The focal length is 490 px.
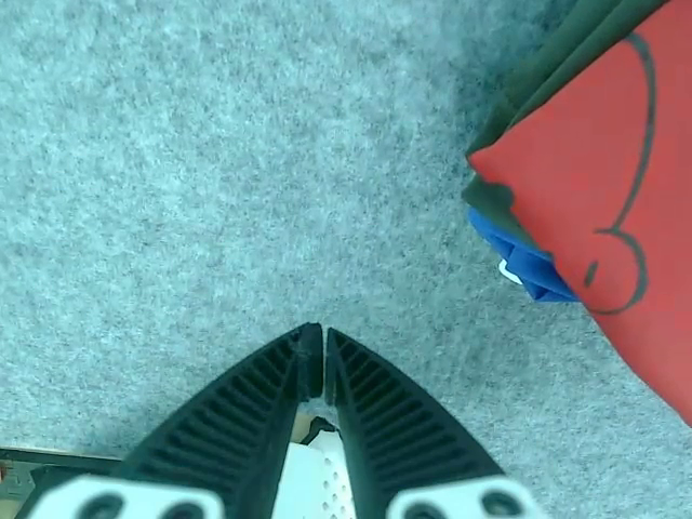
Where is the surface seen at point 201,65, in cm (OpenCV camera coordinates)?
(-5.7, -7.2, 18.1)

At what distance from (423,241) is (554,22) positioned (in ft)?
0.308

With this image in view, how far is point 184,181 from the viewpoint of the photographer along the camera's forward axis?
202 mm

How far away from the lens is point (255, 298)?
0.744ft

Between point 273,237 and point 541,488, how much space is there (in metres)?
0.209

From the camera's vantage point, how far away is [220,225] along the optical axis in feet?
0.689

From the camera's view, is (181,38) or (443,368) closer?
(181,38)

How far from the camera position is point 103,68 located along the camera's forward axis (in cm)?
18.3

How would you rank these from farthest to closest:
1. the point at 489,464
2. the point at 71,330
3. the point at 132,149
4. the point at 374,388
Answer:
the point at 71,330, the point at 132,149, the point at 374,388, the point at 489,464

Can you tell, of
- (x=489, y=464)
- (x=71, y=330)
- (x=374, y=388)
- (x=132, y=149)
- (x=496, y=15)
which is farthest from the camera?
(x=71, y=330)

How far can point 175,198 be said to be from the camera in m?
0.205

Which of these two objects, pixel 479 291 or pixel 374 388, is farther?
pixel 479 291

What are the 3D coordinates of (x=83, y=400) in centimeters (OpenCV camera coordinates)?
(-14.5, 7.5, 26.0)

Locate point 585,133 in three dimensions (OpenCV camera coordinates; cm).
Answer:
(6.1, -3.4, 13.0)

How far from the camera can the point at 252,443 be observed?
90mm

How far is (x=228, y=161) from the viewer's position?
0.647ft

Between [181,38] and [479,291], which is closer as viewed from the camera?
[181,38]

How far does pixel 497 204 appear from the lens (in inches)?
5.90

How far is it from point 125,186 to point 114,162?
0.034ft

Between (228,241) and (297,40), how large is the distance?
88 millimetres

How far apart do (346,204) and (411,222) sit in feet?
0.094

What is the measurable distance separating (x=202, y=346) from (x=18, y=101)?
12.9cm

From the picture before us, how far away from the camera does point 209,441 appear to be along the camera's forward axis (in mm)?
89
